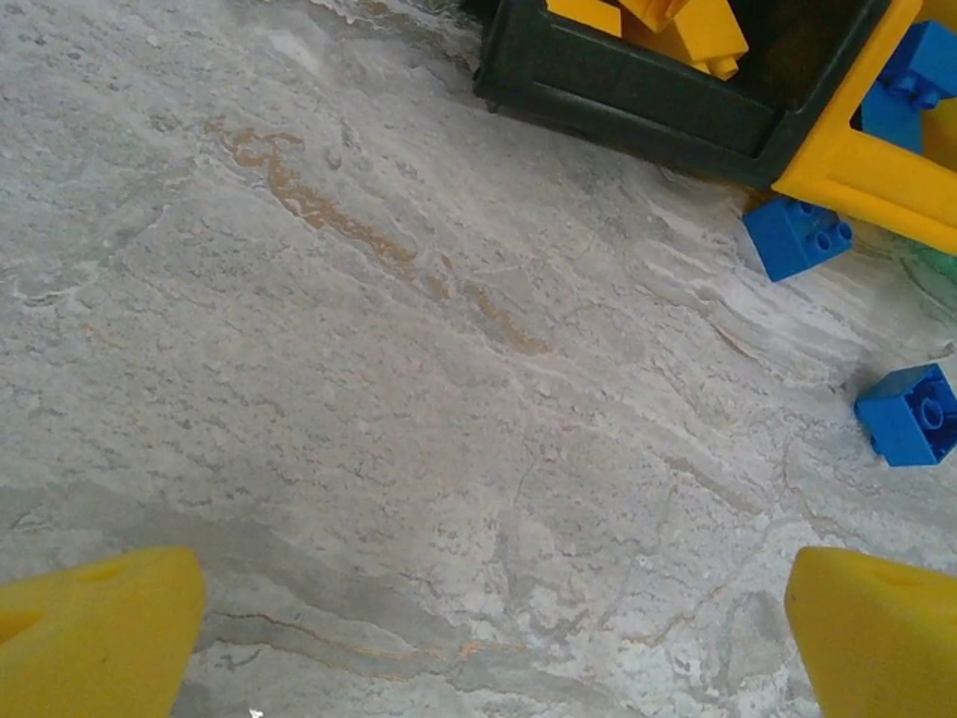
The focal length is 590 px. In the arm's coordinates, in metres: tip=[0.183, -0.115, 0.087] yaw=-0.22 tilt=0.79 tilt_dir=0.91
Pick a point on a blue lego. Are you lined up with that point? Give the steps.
Blue lego: at (796, 235)
Spot straight below the gripper: (381, 551)
Offset right in the image: about 0.157 m
Offset up in the image: about 0.117 m
Image right, in the arm's axes = (cos(yaw), sin(yaw)) = (cos(-0.22), sin(-0.22)) = (0.976, -0.218)
Image up, in the arm's axes = (-sin(yaw), cos(yaw)) = (0.218, 0.976)
Move = offset right * image right + offset up * image up = 0.157 * (0.976, -0.218) + 0.117 * (0.218, 0.976) = (0.179, 0.080) m
Target = tip + move = (0.183, -0.115) + (0.179, 0.080) = (0.362, -0.035) m
Distance to move = sqrt(0.179^2 + 0.080^2) = 0.196 m
Lined up (within 0.02 m)? 0.196 >= 0.02, so no
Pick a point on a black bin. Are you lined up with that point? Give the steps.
Black bin: at (549, 68)
Spot straight below the gripper: (381, 551)
Offset right in the image: about 0.036 m
Offset up in the image: about 0.141 m
Image right, in the arm's axes = (cos(yaw), sin(yaw)) = (cos(-0.22), sin(-0.22)) = (0.976, -0.218)
Image up, in the arm's axes = (-sin(yaw), cos(yaw)) = (0.218, 0.976)
Move = offset right * image right + offset up * image up = 0.036 * (0.976, -0.218) + 0.141 * (0.218, 0.976) = (0.066, 0.130) m
Target = tip + move = (0.183, -0.115) + (0.066, 0.130) = (0.249, 0.015) m
Distance to move = sqrt(0.066^2 + 0.130^2) = 0.146 m
Lined up (within 0.02 m)? 0.146 >= 0.02, so no
